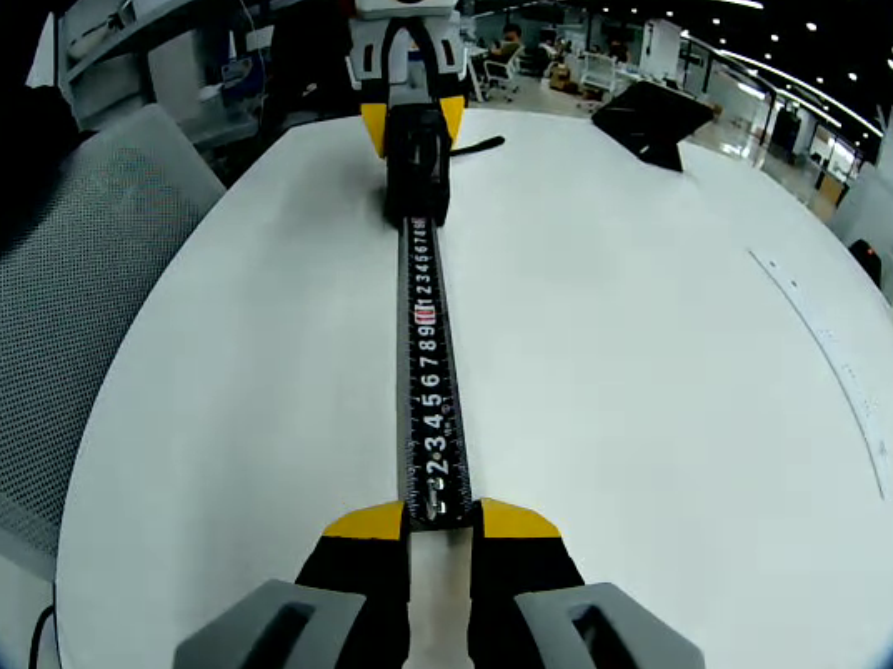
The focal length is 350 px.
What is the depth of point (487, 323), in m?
0.197
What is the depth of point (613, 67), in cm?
340.2
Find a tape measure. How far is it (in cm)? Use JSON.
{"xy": [435, 453], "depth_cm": 13.2}
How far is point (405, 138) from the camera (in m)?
0.227
